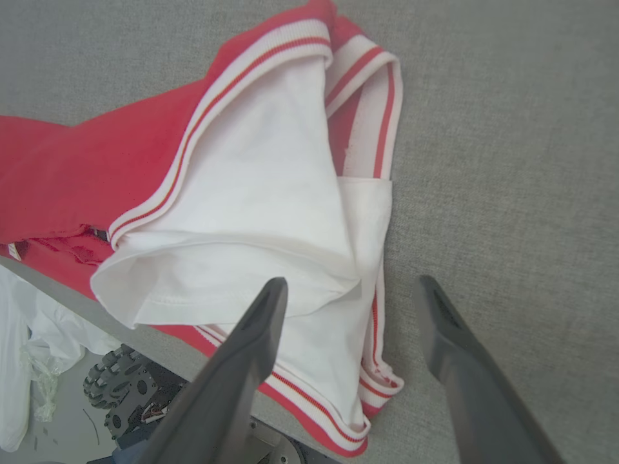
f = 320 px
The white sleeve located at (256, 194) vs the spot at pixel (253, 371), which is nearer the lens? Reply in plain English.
Going with the spot at pixel (253, 371).
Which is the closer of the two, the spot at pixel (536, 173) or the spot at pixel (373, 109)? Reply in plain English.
the spot at pixel (536, 173)
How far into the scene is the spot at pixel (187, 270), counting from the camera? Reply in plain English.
15.5 cm.
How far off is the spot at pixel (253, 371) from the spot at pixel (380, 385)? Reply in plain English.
Looks like 7.9 cm.
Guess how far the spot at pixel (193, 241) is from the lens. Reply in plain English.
Somewhere near 14.5 cm.
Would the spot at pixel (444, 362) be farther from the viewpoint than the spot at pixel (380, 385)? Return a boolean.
False
